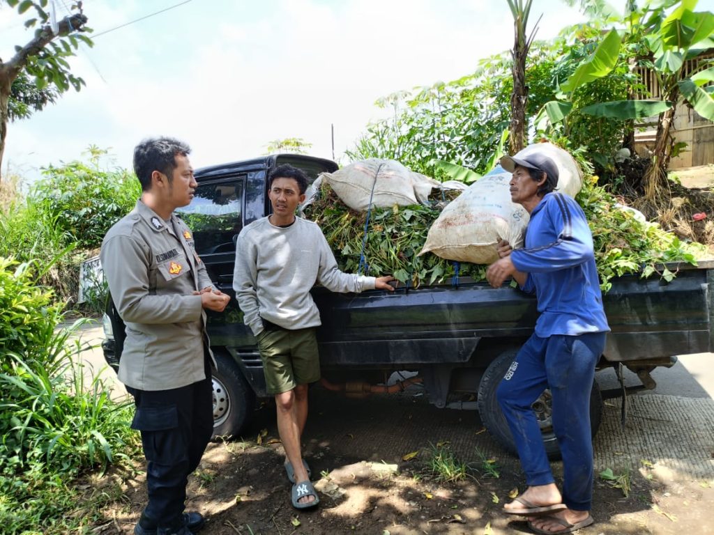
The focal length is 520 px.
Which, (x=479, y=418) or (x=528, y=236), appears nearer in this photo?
(x=528, y=236)

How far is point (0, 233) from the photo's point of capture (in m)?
9.41

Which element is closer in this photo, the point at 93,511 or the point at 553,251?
the point at 553,251

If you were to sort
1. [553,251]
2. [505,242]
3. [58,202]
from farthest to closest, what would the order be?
[58,202] → [505,242] → [553,251]

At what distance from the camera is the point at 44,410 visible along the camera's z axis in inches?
141

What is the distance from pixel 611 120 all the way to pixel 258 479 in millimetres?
6305

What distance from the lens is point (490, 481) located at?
3158 mm

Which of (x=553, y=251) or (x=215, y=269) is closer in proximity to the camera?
(x=553, y=251)

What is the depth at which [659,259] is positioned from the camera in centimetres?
293

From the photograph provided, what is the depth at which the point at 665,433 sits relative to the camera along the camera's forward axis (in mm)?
3592

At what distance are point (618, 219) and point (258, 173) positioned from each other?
249 cm

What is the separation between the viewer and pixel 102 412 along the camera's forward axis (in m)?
3.85

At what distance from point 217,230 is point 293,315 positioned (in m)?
1.25

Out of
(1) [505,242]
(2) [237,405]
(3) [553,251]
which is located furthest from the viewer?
(2) [237,405]

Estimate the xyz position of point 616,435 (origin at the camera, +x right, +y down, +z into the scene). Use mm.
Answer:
(1795, 1164, 3607)

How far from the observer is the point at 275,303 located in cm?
318

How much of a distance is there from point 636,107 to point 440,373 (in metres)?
4.69

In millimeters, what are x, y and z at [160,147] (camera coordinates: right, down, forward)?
(-939, -575, 2496)

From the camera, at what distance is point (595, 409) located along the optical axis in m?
3.18

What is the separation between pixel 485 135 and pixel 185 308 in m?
6.19

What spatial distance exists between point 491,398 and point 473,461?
0.48 metres

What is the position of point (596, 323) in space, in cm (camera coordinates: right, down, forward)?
(117, 27, 254)

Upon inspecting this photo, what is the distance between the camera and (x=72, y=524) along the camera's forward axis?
2984 mm
